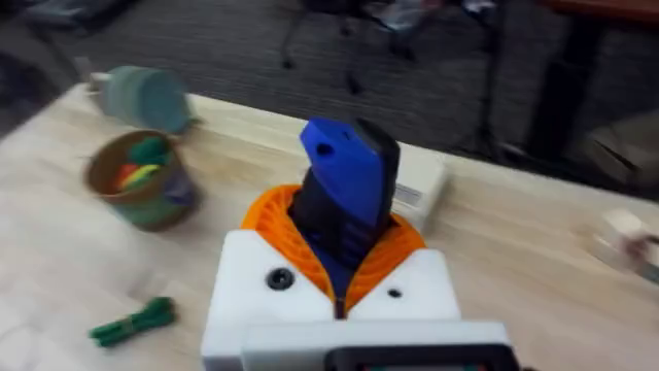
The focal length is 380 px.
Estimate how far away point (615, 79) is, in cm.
207.0
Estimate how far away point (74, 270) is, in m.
0.553
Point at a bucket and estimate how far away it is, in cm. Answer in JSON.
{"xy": [154, 205], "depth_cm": 53.6}
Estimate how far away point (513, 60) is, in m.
2.288
